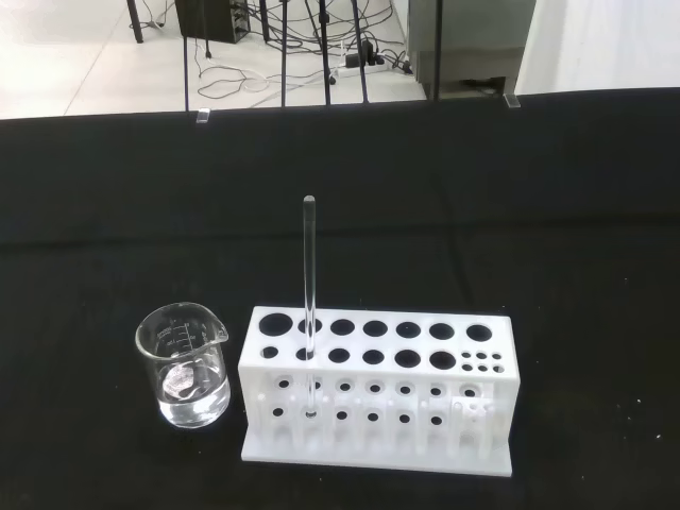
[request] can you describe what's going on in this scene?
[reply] a white rack with rows of round holes sits on a black-covered table, with a clear rod standing upright in it. to its left is a clear beaker with some clear liquid in it. behind the table you can see a light floor with tangled black cables and some thin dark poles.
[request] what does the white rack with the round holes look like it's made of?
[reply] it looks like it's made of white plastic.
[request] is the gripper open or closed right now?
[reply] can't tell, no gripper in view
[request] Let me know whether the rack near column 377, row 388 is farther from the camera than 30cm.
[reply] Yes.
